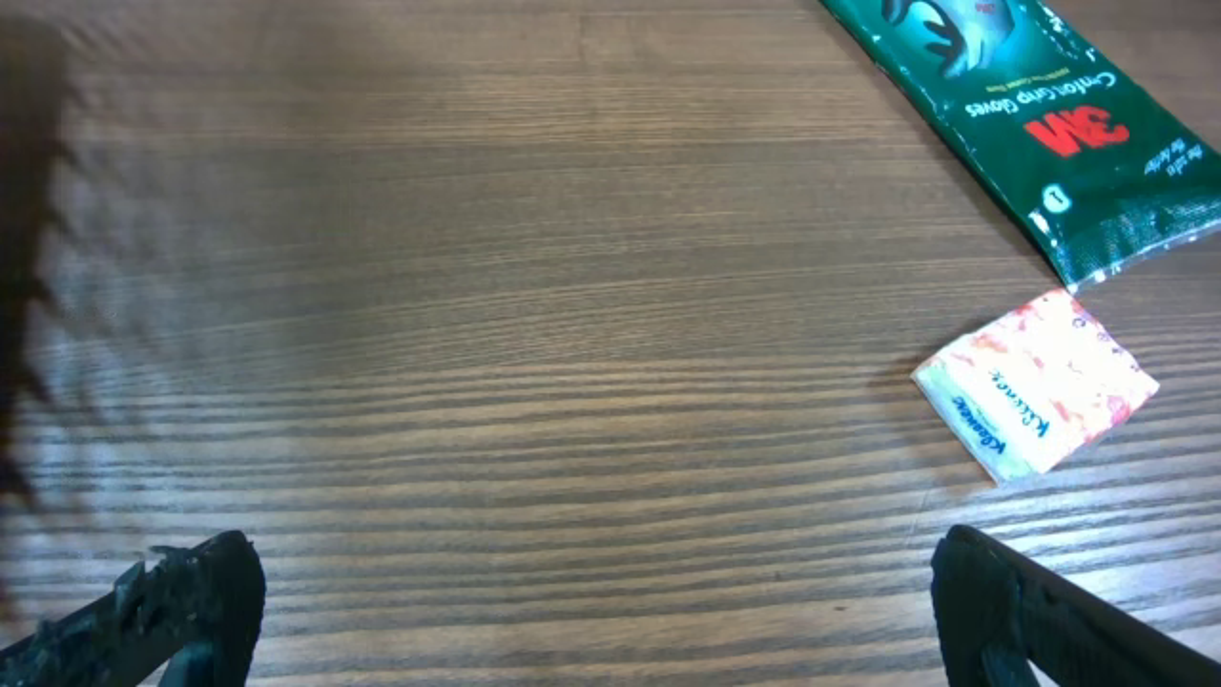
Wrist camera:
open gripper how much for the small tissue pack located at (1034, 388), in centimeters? 5.4
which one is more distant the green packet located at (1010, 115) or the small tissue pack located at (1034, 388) green packet
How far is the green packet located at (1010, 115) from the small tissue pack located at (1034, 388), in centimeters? 18.4
